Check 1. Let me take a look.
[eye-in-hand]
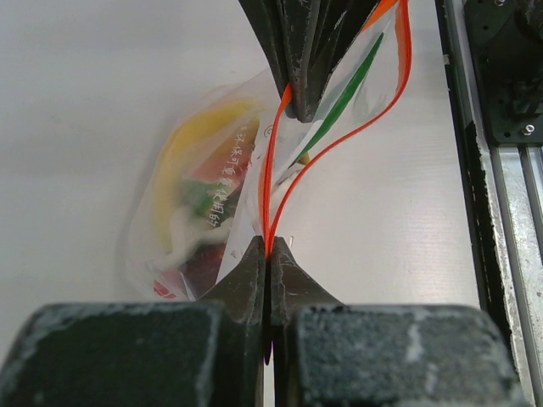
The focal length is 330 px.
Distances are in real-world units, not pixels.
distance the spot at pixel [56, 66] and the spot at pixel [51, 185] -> roughly 7 in
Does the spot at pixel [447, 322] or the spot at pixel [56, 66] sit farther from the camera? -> the spot at pixel [56, 66]
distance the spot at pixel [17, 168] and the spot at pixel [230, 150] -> roughly 11 in
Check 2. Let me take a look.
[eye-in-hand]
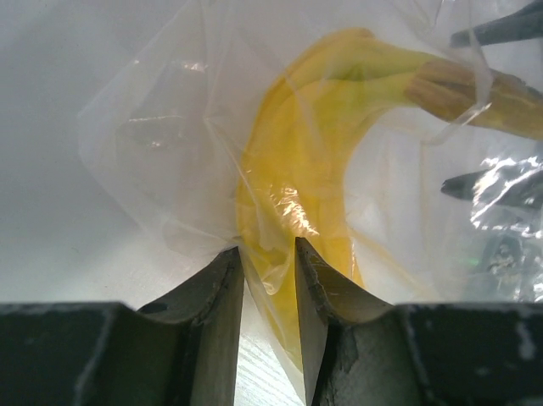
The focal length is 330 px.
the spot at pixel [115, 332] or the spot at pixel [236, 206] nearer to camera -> the spot at pixel [115, 332]
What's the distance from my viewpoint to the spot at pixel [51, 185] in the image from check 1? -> roughly 15 in
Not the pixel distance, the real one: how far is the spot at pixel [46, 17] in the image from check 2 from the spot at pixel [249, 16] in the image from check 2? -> roughly 4 in
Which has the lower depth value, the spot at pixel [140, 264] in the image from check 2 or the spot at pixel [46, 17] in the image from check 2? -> the spot at pixel [46, 17] in the image from check 2
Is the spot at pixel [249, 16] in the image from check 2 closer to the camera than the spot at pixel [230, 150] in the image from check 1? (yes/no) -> yes
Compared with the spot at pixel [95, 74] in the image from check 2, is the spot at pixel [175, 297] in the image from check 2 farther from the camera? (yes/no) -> no
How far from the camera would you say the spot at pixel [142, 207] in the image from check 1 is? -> roughly 14 in
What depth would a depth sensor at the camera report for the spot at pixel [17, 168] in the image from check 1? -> roughly 15 in
